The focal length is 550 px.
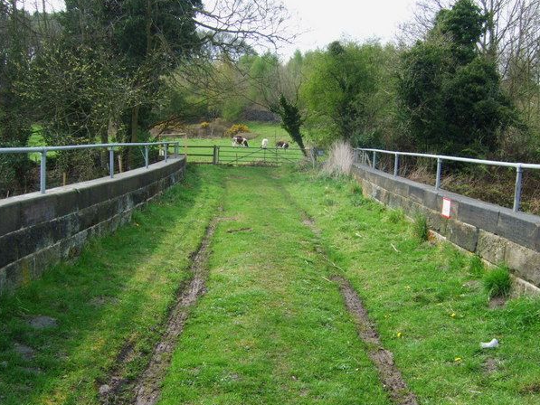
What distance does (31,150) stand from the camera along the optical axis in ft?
19.0

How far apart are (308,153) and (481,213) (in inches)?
707

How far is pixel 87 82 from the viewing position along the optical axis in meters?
16.2

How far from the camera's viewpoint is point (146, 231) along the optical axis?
9.21 meters

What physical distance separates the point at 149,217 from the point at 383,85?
11355mm

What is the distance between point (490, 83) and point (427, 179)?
15.4ft

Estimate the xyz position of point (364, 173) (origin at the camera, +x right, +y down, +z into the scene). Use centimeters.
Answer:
(242, -75, 1411)

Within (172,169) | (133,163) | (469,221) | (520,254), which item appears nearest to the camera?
(520,254)

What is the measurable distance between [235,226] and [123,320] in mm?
5267

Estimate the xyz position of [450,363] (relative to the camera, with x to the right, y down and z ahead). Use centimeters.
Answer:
(146, 131, 448)

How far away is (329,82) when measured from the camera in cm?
2327

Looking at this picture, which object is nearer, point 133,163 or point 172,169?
point 172,169

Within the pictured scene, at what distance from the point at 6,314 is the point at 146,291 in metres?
1.67

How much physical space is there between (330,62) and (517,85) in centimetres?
730

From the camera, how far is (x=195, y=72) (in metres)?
20.1

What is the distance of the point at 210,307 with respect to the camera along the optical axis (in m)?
5.80

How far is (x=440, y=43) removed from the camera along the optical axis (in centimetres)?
1564

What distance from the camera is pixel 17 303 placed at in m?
5.06

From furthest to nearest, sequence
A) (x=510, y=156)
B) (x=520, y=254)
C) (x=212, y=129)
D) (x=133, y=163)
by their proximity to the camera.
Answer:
(x=212, y=129) → (x=133, y=163) → (x=510, y=156) → (x=520, y=254)

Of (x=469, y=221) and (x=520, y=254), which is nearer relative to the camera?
(x=520, y=254)

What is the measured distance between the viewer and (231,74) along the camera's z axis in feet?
73.1

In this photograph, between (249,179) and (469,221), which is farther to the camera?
(249,179)

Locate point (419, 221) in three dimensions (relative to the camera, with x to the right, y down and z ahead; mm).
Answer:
(2263, 281, 8394)
